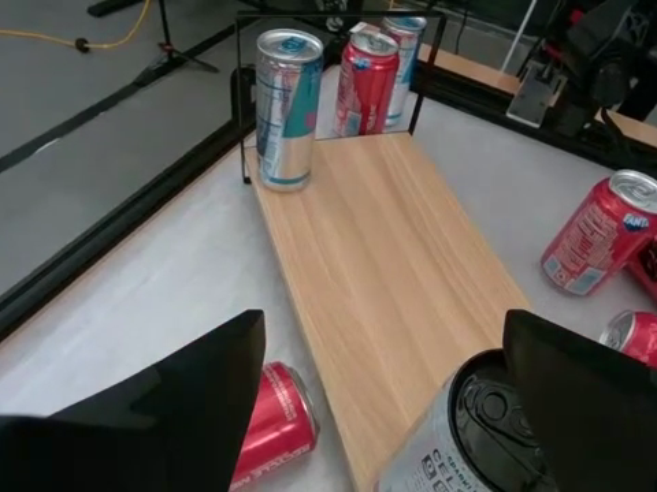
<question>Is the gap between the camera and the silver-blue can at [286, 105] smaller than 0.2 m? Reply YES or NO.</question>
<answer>NO</answer>
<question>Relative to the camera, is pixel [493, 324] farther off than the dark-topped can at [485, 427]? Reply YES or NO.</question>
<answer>YES</answer>
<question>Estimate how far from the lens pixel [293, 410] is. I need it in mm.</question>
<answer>277 mm</answer>
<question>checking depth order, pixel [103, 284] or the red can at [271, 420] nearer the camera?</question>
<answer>The red can at [271, 420]</answer>
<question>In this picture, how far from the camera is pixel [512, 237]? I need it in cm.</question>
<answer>49.4 cm</answer>
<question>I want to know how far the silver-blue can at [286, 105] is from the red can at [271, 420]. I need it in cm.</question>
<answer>23.7 cm</answer>
